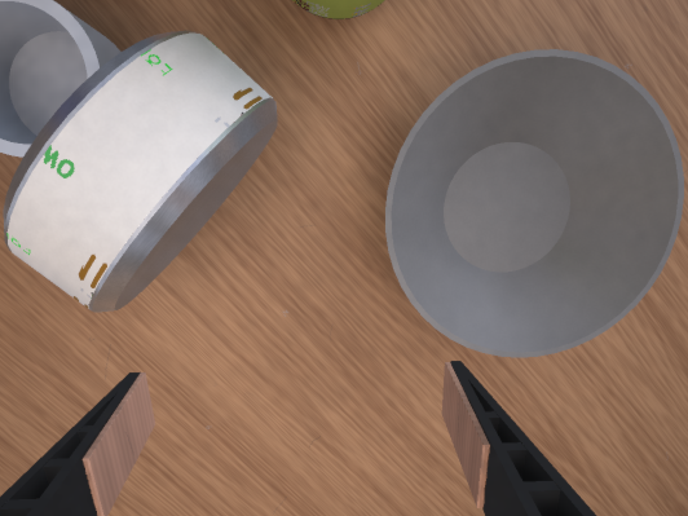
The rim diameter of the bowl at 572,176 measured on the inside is 0.105 m.
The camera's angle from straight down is 11°.
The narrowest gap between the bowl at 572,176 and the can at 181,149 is 0.042 m.
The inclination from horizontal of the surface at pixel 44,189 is 15°.
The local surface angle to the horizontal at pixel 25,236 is 36°.
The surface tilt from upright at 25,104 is 90°.
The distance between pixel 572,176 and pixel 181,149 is 0.155 m.
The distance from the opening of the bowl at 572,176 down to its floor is 0.025 m.
